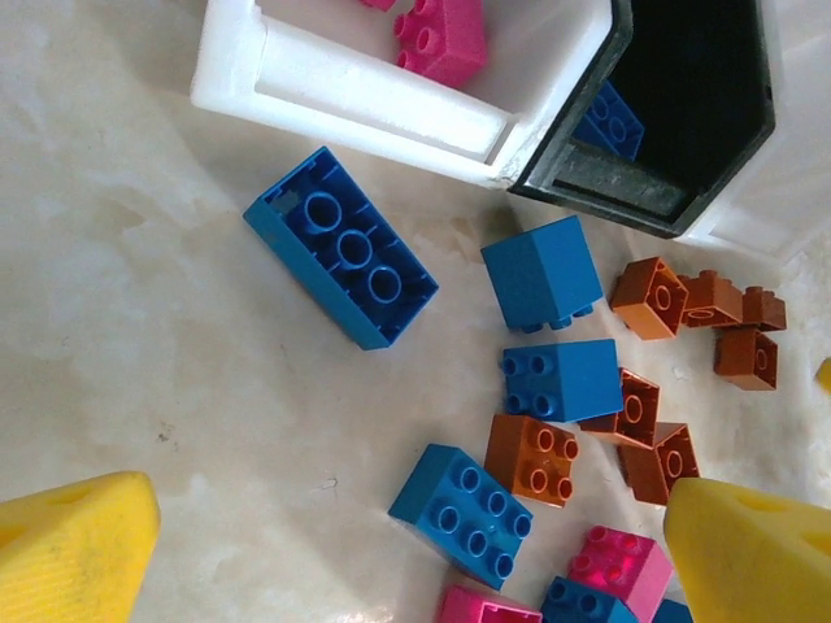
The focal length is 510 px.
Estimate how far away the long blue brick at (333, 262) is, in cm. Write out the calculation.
Real size ≈ 3.6 cm
Edges: (304, 287), (385, 220)
Apparent size = √((385 − 304)² + (287 − 220)²) = 105 px
Depth = focal length × real size / apparent size = 510 × 3.6 / 105 = 17.5 cm
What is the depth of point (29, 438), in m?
0.135
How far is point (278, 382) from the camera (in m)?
0.174
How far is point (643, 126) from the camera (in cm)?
26.7
